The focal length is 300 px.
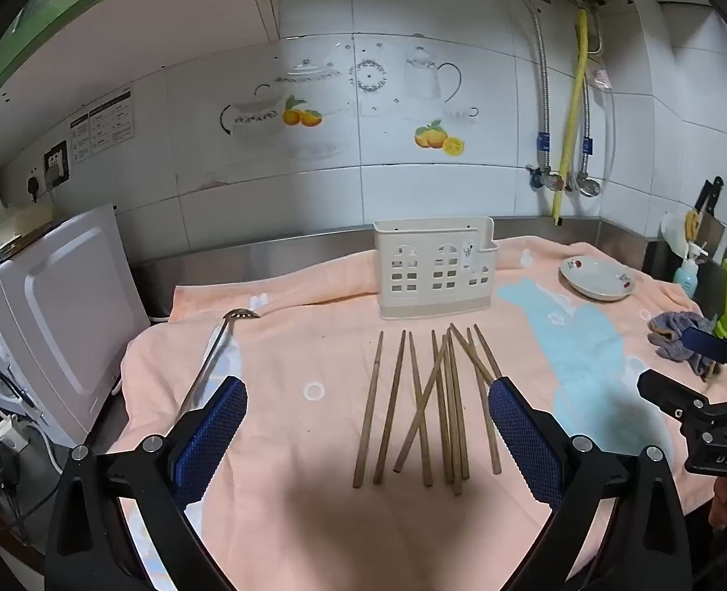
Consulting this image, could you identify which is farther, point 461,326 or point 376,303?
point 376,303

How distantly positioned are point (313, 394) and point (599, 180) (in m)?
0.823

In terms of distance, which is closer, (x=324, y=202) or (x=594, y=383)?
(x=594, y=383)

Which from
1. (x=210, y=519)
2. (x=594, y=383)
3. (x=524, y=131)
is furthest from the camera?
(x=524, y=131)

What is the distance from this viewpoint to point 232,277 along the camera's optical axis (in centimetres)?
50.5

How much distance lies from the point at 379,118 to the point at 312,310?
0.347m

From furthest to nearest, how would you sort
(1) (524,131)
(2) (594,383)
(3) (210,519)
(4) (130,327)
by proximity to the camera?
(1) (524,131) > (4) (130,327) > (2) (594,383) > (3) (210,519)

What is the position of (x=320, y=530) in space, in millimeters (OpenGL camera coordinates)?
(-36, -193, -191)

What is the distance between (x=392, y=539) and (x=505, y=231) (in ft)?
1.886

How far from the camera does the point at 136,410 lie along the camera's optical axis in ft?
0.911

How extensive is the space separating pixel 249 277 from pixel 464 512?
478mm

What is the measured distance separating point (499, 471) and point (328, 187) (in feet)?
1.572

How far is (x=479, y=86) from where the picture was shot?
1.437 feet

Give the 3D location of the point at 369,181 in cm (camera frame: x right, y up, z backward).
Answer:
(1.0, 19.9, -50.0)

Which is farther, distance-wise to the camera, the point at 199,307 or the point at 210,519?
the point at 199,307

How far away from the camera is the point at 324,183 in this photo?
487mm

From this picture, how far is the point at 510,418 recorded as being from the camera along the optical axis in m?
0.087

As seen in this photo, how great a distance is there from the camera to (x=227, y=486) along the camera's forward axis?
0.726 ft

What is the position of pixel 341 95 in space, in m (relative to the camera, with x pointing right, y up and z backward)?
(-0.037, 0.332, -0.419)

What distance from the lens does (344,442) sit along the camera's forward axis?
0.274m

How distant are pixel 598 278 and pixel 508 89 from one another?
0.447 metres

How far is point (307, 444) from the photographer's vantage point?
0.273 m

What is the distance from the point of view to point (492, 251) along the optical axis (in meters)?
0.432
